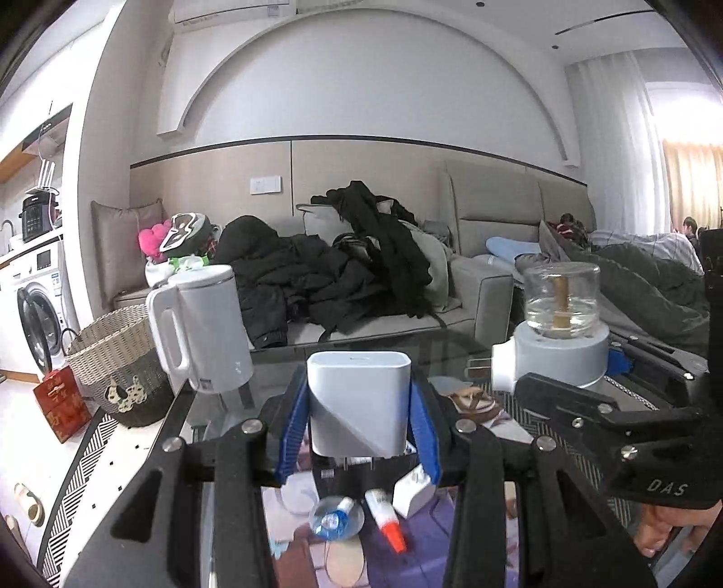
Of the point at x=373, y=121 and the point at x=319, y=311, which lies nearer to the camera?
the point at x=319, y=311

3 m: is the point at x=490, y=230 farther than that from the camera? Yes or no?
no

Given the point at x=432, y=283 and the point at x=283, y=122, return the one closer to the camera.
the point at x=432, y=283

Give me the range from the camera to the point at x=448, y=236.
about 1.48 m

Work out how far the point at x=499, y=339 is from the camera's viewpoint.
about 1.09 m

What's the spatial distance between the point at x=490, y=230 and the point at x=319, y=311?
about 1.21 m

